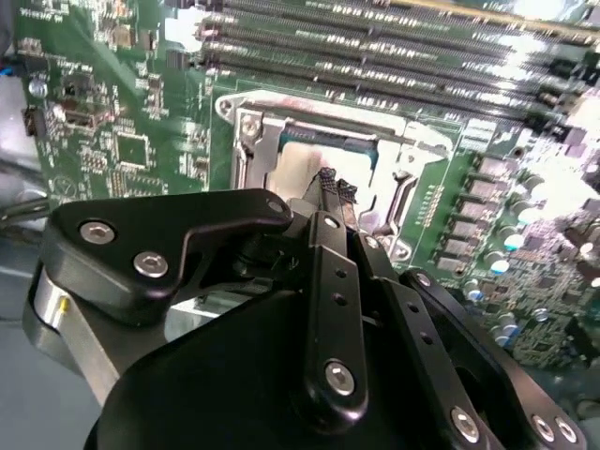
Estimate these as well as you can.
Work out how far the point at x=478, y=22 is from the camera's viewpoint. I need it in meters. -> 0.132
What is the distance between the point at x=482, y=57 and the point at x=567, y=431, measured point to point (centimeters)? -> 12.2
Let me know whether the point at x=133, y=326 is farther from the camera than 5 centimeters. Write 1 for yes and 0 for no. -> 1
